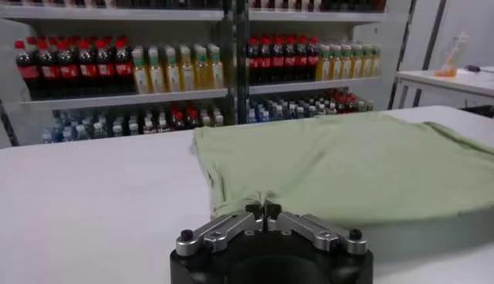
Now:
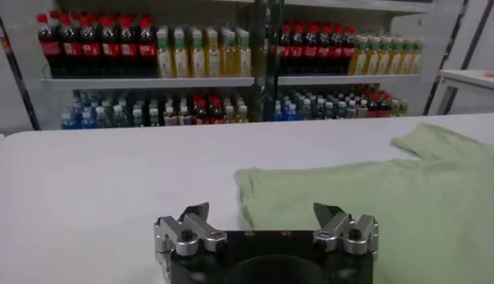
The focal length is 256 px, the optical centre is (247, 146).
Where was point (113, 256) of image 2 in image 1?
[92, 235]
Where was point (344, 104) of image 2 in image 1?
[314, 108]
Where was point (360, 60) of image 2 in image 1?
[325, 67]
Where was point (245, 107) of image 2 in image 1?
[221, 117]
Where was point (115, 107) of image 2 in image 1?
[95, 125]
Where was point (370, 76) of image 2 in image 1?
[335, 80]
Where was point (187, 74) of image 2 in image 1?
[163, 89]
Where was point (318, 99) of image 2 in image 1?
[290, 105]
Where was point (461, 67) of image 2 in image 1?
[423, 68]
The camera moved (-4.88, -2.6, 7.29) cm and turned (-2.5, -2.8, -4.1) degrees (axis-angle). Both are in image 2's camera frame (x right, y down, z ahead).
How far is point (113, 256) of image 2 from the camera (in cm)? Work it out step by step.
In image 1: (92, 235)
Lens distortion: small
Corrected for the turn = (92, 235) rotated by (2.5, 2.8, 4.1) degrees = (105, 210)
Disparity in y = 210 - 256 = -46 px
Pixels from centre = 210 - 146 = 64 px
Depth = (focal length × move down - pixels from centre × move ahead) / disparity = (256 × (-2.6) - 64 × 7.29) / (-46) = (-665.6 - 466.56) / (-46) = -1132.16 / (-46) = 24.6 cm
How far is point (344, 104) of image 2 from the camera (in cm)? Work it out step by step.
In image 1: (314, 108)
Lens distortion: small
Corrected for the turn = (314, 108) rotated by (2.5, 2.8, 4.1) degrees = (331, 101)
Disparity in x = 331 - 344 = -13 px
Pixels from centre = 331 - 247 = 84 px
Depth = (focal length × move right - pixels from centre × move ahead) / disparity = (256 × (-4.88) - 84 × 7.29) / (-13) = (-1249.28 - 612.36) / (-13) = -1861.64 / (-13) = 143.2 cm
